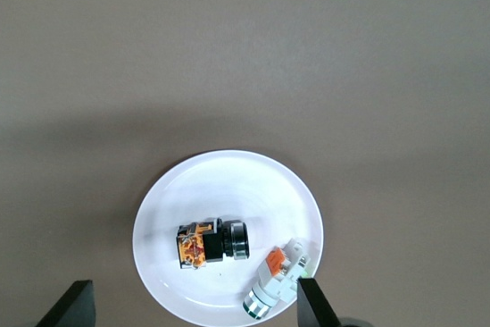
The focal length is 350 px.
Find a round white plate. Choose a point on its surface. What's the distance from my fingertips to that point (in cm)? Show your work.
Where the fingertips would meet: pixel (195, 285), depth ≈ 16.4 cm
Round white plate: pixel (243, 185), depth ≈ 33.7 cm
Ahead = object depth − fingertip depth = 33.7 − 16.4 = 17.3 cm
Right of the fingertips ≈ 3.5 cm
Down from the fingertips ≈ -3.5 cm
Distance = √(ahead² + right² + down²) = √(17.3² + 3.5² + (-3.5)²) = 18.0 cm
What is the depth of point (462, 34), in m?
0.32
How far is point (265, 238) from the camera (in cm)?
35.1
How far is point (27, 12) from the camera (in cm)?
30.0
